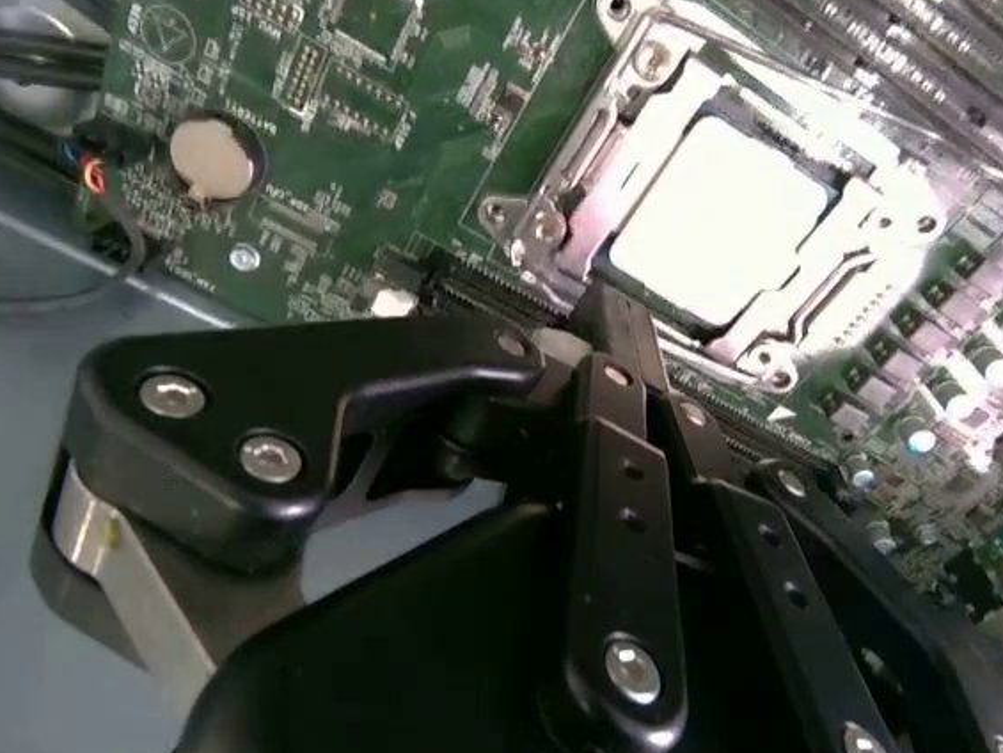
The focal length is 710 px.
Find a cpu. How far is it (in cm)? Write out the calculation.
Pixel: (719, 219)
Edges: (671, 300), (774, 152)
Apparent size = √((774 − 671)² + (300 − 152)²) = 180 px
Real size ≈ 4.3 cm
Depth = focal length × real size ÷ apparent size = 710 × 4.3 ÷ 180 = 17.0 cm
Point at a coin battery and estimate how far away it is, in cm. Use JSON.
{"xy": [213, 155], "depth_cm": 16.9}
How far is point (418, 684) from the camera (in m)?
0.06
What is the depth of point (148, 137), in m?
0.17
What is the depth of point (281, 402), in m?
0.08
